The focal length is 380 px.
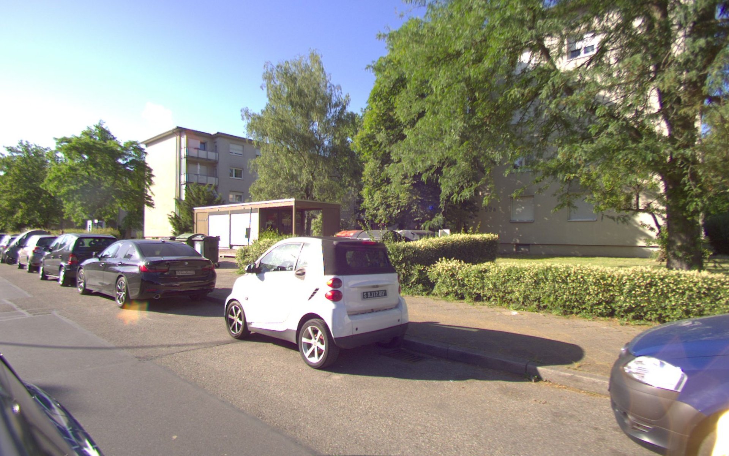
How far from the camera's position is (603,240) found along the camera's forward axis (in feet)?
61.8

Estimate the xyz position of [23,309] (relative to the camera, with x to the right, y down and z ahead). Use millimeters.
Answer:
(-6855, 1649, 7747)

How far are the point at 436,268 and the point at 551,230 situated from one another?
1460 cm

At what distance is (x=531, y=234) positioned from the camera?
2109cm

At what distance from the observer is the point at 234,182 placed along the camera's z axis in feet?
142

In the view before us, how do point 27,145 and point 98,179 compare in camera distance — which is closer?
point 98,179

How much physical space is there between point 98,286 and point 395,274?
728cm

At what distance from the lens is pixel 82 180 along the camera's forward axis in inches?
1433

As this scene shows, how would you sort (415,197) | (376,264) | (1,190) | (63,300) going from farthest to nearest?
(1,190) > (415,197) > (63,300) > (376,264)

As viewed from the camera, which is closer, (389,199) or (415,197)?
(415,197)

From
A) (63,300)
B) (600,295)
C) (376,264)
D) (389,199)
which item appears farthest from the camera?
(389,199)

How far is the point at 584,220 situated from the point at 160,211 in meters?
40.7

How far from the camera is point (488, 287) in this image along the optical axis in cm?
775

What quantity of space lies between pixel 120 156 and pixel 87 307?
32752 mm

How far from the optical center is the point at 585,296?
663 cm

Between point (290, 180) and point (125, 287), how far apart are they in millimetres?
22739

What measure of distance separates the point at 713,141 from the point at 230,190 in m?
41.3

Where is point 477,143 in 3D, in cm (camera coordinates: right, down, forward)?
(261, -179, 835)

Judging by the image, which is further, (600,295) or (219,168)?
(219,168)

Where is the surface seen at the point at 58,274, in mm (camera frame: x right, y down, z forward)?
(-8953, 1378, 11299)

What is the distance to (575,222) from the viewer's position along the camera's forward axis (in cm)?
1967

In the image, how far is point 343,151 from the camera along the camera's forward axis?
32.3 metres

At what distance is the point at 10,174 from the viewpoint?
199ft
